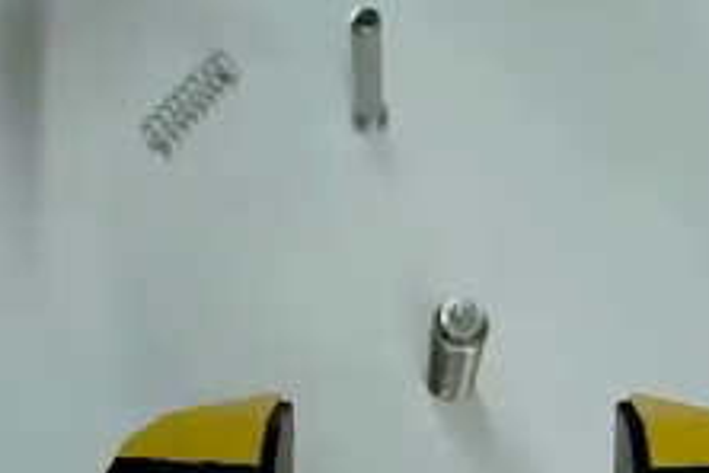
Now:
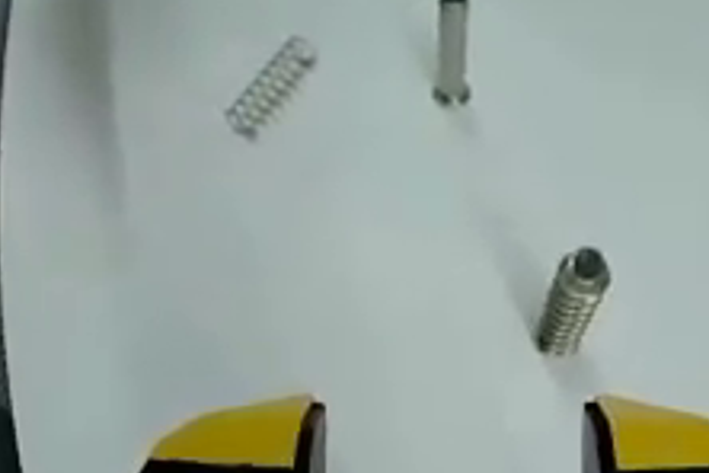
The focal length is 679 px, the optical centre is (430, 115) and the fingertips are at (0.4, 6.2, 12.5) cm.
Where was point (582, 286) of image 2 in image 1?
[459, 338]
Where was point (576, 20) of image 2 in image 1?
[512, 43]
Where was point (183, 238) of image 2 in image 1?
[94, 251]
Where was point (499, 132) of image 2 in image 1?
[417, 160]
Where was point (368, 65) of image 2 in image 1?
[290, 83]
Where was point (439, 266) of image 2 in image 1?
[340, 297]
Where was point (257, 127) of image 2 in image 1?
[172, 143]
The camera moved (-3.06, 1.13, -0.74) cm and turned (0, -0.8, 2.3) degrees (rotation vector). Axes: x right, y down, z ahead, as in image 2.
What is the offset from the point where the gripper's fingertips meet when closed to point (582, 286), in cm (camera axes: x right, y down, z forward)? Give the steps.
Match in image 1: (459, 338)
Lens distortion: small
Corrected for the turn = (459, 338) rotated by (0, 0.8, -2.3) degrees = (477, 337)
Disparity in x = 477 − 582 = -105 px
Pixels from centre = 477 − 430 = 47 px
Depth = (focal length × move right − pixels from centre × move ahead) / disparity = (679 × (-3.06) − 47 × (-0.74)) / (-105) = (-2077.74 − (-34.78)) / (-105) = -2042.96 / (-105) = 19.5 cm
Right of the camera ≈ 4.6 cm
Down from the camera ≈ 5.1 cm
Offset = (right, down, depth) − fingertips = (4.6, 5.1, 19.5) − (0.4, 6.2, 12.5) = (4.2, -1.1, 7.0) cm
Between the fingers? no
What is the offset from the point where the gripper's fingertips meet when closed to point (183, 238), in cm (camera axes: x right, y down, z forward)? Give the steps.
Match in image 1: (94, 251)
Lens distortion: too large to triangulate
Depth by eye ≈ 25.0 cm
Right of the camera ≈ -9.6 cm
Down from the camera ≈ 4.8 cm
Offset = (right, down, depth) − fingertips = (-9.6, 4.8, 25.0) − (0.4, 6.2, 12.5) = (-10.0, -1.4, 12.5) cm
Between the fingers? no
